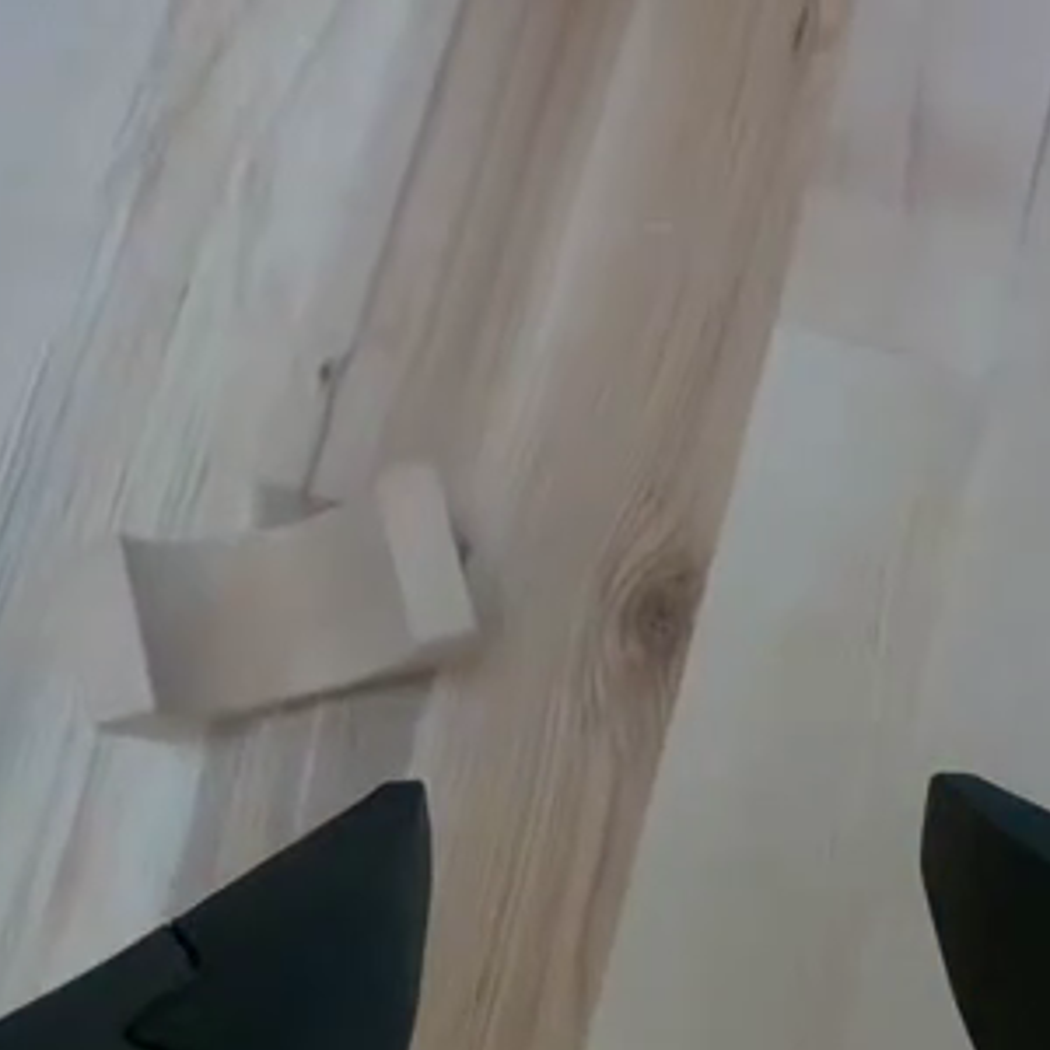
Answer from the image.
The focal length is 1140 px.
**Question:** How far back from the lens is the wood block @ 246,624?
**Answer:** 19.9 cm

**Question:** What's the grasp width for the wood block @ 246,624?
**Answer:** 3.1 cm

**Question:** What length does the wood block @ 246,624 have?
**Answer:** 5.7 cm

